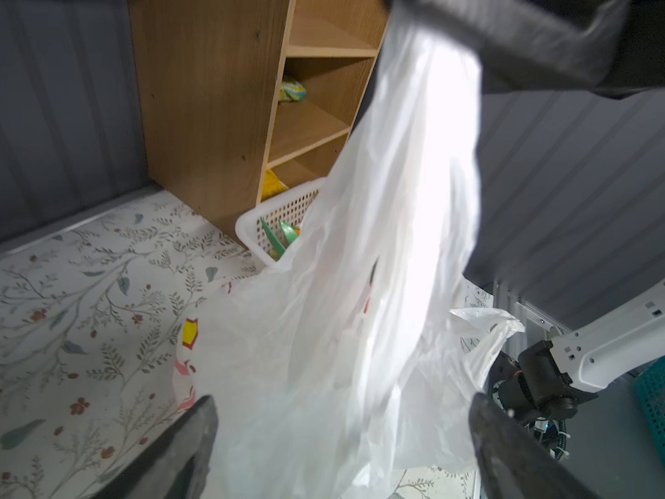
Taking depth into account, what's the distance between the spot at (282, 185) and the spot at (586, 198) in millimetres?
622

Taking depth into account, what's the distance between the spot at (552, 215) and the spot at (80, 321) in millimetres?
840

Taking depth into account, what's the distance between the spot at (611, 332) and the spot at (107, 411) in millimetres?
597

